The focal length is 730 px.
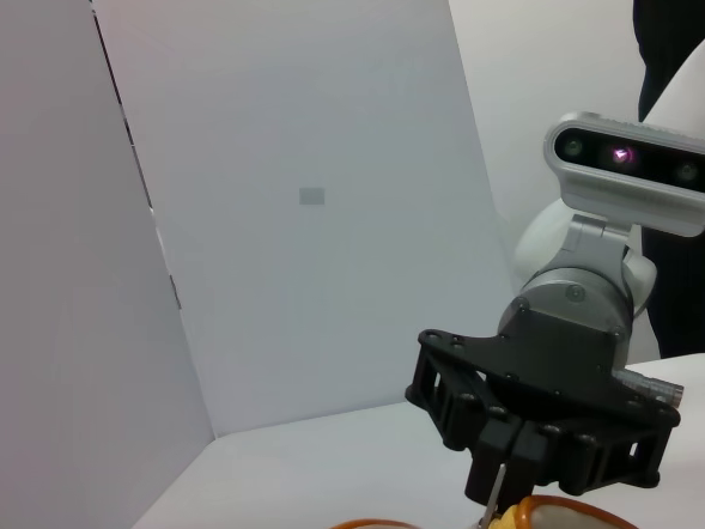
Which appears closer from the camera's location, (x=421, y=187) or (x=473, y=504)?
(x=473, y=504)

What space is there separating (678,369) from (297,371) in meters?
0.437

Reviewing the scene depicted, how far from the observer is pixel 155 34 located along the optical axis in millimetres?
895

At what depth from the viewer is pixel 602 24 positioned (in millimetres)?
1580

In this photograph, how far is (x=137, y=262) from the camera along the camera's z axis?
858 millimetres

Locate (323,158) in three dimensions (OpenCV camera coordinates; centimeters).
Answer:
(-3.5, -12.8, 87.9)

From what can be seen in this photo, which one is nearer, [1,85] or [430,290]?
[1,85]

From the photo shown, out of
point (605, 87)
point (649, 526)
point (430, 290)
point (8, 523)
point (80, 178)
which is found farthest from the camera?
point (605, 87)

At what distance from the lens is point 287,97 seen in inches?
34.49

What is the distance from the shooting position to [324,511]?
65.1 centimetres

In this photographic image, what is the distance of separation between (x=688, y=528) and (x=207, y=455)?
1.845 ft

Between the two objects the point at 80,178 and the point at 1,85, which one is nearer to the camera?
the point at 1,85

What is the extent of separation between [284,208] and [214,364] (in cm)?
22.2

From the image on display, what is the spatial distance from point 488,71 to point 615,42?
10.58 inches

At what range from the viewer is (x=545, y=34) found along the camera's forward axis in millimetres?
1599

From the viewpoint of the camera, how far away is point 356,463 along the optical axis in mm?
738

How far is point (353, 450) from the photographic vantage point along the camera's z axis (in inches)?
30.58

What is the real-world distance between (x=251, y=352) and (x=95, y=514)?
30.2 cm

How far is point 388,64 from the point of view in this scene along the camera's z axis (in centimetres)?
85.0

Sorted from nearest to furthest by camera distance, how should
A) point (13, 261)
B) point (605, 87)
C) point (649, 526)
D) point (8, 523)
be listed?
1. point (649, 526)
2. point (8, 523)
3. point (13, 261)
4. point (605, 87)

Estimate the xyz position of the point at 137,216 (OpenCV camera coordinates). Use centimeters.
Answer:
(-26.1, -5.9, 88.5)

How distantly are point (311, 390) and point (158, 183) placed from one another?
0.324m

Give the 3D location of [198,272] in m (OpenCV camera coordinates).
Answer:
(-0.196, 0.010, 0.925)
